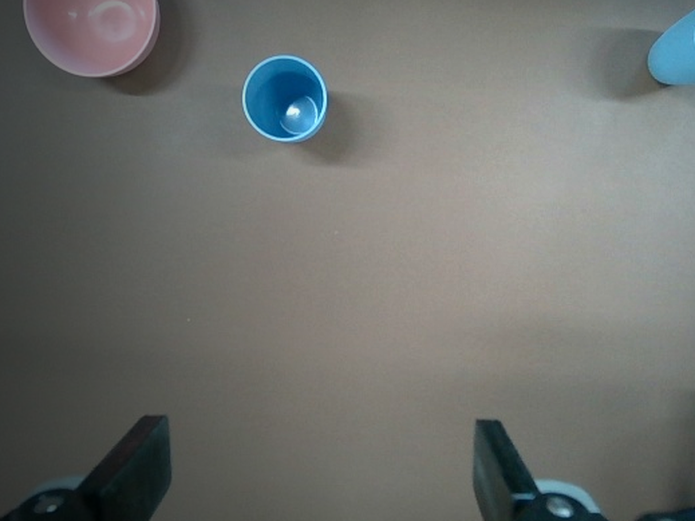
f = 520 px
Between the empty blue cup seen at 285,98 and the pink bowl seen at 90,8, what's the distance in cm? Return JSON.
{"answer_cm": 23.3}
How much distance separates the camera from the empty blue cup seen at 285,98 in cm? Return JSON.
{"answer_cm": 58.2}
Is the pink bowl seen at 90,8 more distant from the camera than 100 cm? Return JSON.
{"answer": false}
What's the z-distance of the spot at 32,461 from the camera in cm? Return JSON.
{"answer_cm": 65.8}
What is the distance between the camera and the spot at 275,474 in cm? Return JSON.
{"answer_cm": 65.2}
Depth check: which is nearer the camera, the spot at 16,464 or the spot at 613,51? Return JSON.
{"answer": "spot at 613,51"}
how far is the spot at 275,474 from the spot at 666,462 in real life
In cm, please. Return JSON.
{"answer_cm": 48.6}
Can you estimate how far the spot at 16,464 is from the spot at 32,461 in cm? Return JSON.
{"answer_cm": 2.1}
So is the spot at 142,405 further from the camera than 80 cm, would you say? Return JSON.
{"answer": false}
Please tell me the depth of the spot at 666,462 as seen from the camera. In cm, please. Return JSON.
{"answer_cm": 63.7}
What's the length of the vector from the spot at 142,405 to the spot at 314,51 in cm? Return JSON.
{"answer_cm": 46.9}
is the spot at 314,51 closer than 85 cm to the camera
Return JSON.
{"answer": true}
